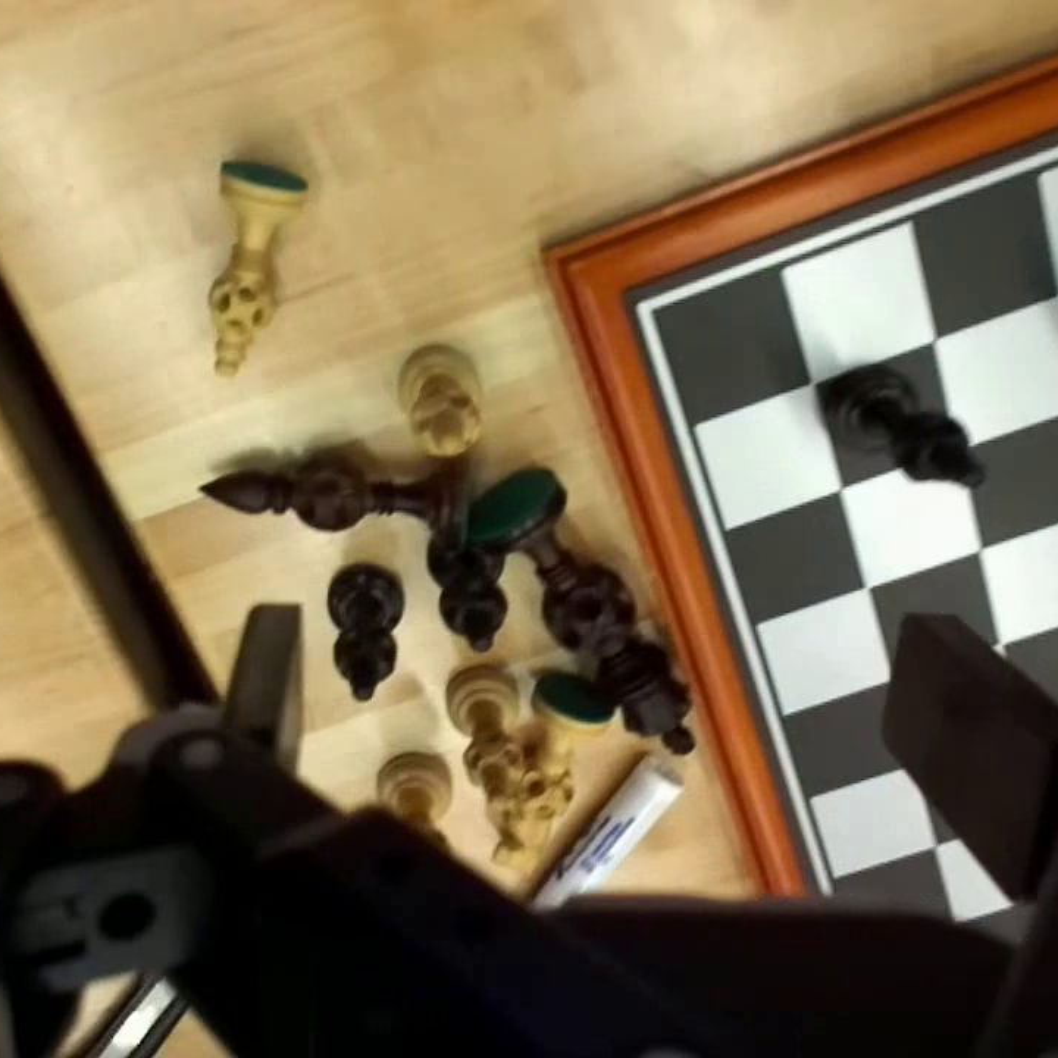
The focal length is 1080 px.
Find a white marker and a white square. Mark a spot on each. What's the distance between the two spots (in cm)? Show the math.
White marker: at (654, 783), depth ~ 40.8 cm
White square: at (908, 516), depth ~ 35.9 cm
Difference in the image plane ~ 12.4 cm
Depth difference = 40.8 - 35.9 = 4.9 cm
Total distance = sqrt(difference in the image plane**2 + depth difference**2) = sqrt(12.4**2 + 4.9**2) = 13.3 cm
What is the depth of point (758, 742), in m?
0.40
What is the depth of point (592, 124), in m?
0.33
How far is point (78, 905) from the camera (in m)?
0.11
